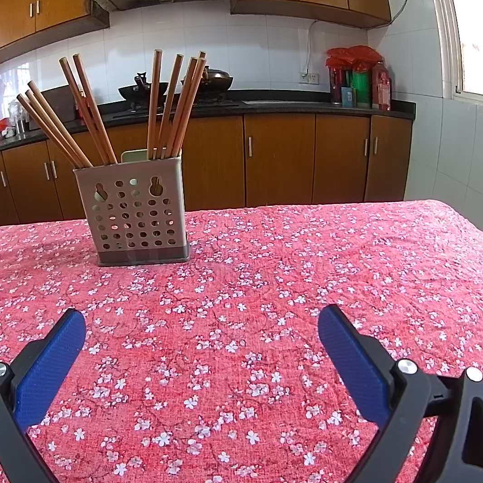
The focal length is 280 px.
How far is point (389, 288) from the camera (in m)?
0.280
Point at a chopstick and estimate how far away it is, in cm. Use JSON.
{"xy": [153, 104], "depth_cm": 26.0}
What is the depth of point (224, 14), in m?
1.577
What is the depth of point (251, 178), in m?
1.546
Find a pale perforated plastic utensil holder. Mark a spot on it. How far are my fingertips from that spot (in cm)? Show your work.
Where the fingertips would meet: pixel (205, 306), depth ≈ 12.9 cm
Pale perforated plastic utensil holder: pixel (133, 201), depth ≈ 33.3 cm
Forward = object depth − fingertip depth = 33.3 − 12.9 = 20.4 cm
Right of the fingertips ≈ -8.5 cm
Down from the fingertips ≈ -7.0 cm
Straight-line distance = √(forward² + right² + down²) = √(20.4² + (-8.5)² + (-7.0)²) = 23.2 cm
